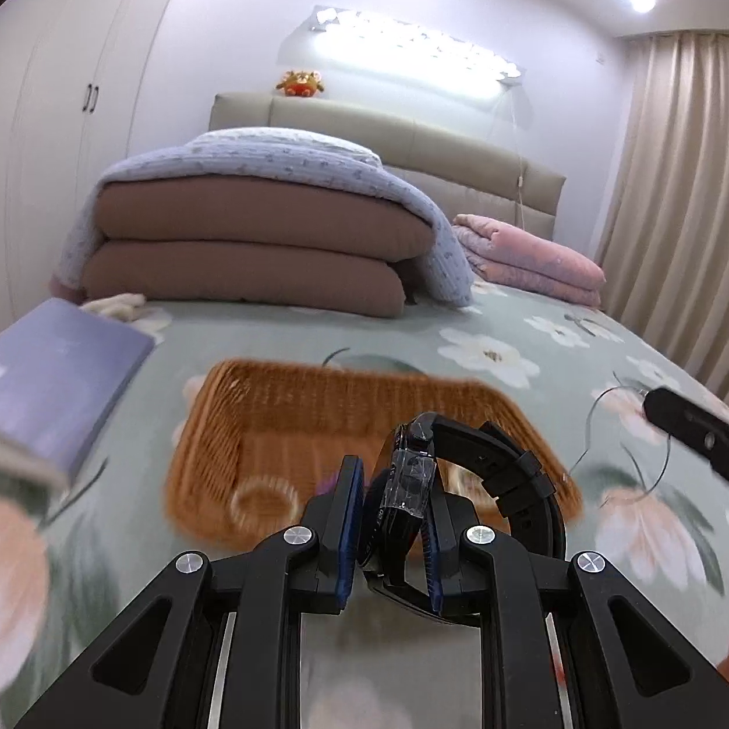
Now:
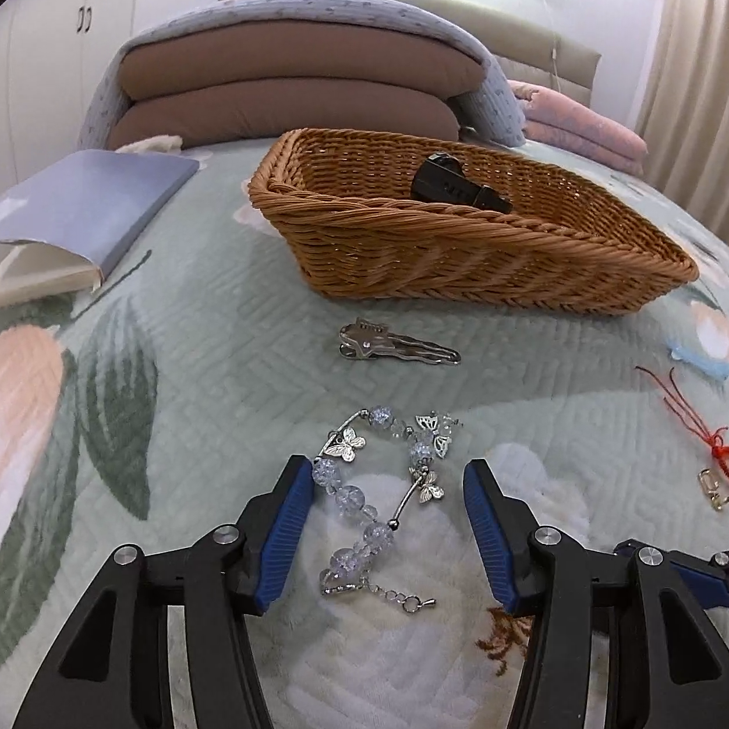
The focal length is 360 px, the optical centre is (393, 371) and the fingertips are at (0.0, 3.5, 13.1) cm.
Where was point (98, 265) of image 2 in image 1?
[64, 471]
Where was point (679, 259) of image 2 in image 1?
[561, 492]
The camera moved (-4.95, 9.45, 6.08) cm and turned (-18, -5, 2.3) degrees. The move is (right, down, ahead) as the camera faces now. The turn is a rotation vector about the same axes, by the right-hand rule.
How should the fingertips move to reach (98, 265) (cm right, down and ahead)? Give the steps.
Match in image 1: (64, 471)
Lens distortion: too large to triangulate
Estimated depth ≈ 16.7 cm
Right of the camera ≈ -19.1 cm
Down from the camera ≈ -6.9 cm
Offset = (right, down, depth) - fingertips = (-19.1, -6.9, 16.7) - (0.0, 3.5, 13.1) = (-19.1, -10.4, 3.6) cm
If I closed now, would that point be between the fingertips? no
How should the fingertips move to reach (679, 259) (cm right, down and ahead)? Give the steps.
Match in image 1: (561, 492)
Lens distortion: too large to triangulate
Estimated depth ≈ 19.2 cm
Right of the camera ≈ 21.1 cm
Down from the camera ≈ -8.3 cm
Offset = (right, down, depth) - fingertips = (21.1, -8.3, 19.2) - (0.0, 3.5, 13.1) = (21.1, -11.8, 6.1) cm
If I closed now, would that point be between the fingertips? no
